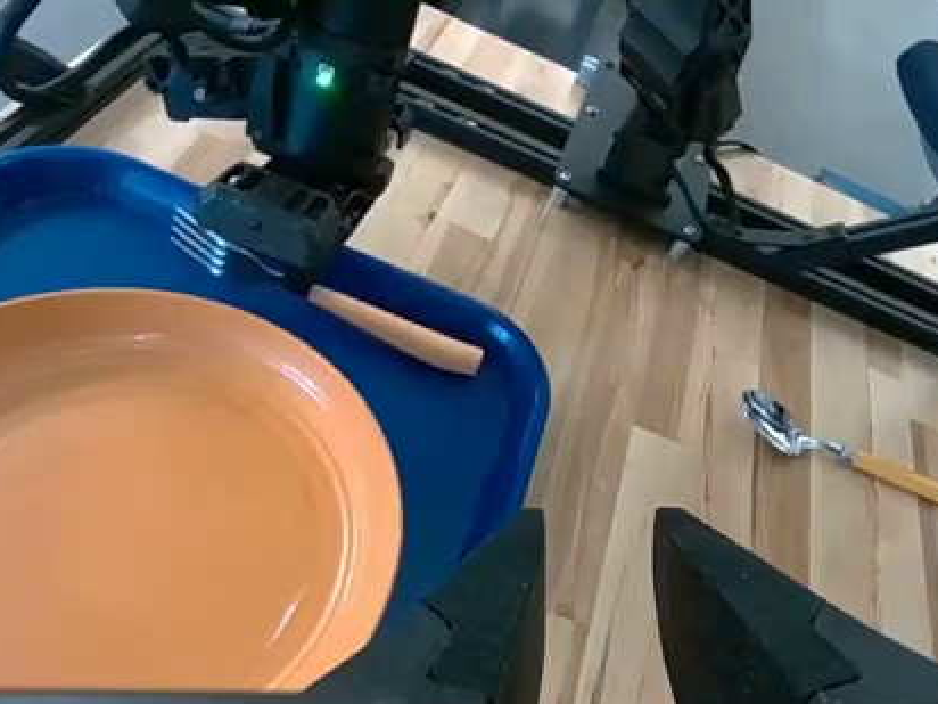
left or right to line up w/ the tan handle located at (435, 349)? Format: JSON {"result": "left"}
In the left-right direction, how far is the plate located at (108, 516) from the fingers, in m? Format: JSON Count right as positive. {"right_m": -0.215}
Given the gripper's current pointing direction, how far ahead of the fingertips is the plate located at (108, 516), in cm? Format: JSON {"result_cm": 21.2}
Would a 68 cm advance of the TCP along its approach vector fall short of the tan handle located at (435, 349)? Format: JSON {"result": false}
